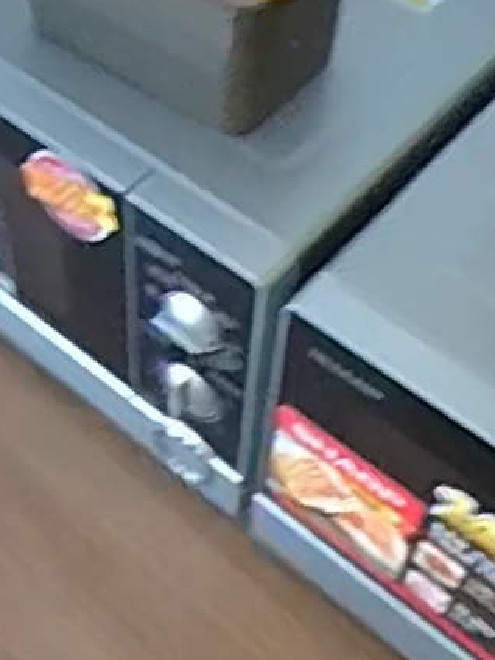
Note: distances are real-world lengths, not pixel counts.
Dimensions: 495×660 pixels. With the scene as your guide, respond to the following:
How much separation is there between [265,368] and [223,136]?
0.131 meters

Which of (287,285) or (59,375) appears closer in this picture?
(287,285)

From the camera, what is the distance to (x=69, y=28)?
60.5cm

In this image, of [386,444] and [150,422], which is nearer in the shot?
[386,444]

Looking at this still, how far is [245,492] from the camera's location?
0.704 metres

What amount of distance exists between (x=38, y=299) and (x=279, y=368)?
0.230 meters

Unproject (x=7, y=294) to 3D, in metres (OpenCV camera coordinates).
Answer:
(-0.170, -0.025, 0.752)

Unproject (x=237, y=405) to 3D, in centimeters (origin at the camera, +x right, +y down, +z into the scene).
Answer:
(-0.6, 4.4, 64.5)

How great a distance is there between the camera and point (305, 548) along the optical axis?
2.299 ft

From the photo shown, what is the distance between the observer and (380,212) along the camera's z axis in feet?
1.884

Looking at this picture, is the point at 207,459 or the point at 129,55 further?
the point at 207,459

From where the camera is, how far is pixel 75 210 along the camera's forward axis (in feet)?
2.037

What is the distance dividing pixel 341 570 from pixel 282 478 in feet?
0.248

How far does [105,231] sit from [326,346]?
0.153m

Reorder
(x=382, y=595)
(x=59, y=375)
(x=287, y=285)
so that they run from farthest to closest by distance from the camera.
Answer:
(x=59, y=375) → (x=382, y=595) → (x=287, y=285)

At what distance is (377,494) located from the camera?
1.967ft

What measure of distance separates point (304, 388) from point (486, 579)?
13.9cm

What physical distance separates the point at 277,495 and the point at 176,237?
0.200 meters

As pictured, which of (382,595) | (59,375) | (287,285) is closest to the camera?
(287,285)

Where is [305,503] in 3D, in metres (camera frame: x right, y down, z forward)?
(0.035, 0.104, 0.662)

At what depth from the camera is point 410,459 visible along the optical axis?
1.869 feet

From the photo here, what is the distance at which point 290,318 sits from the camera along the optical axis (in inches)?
21.30

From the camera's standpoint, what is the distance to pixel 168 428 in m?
0.727
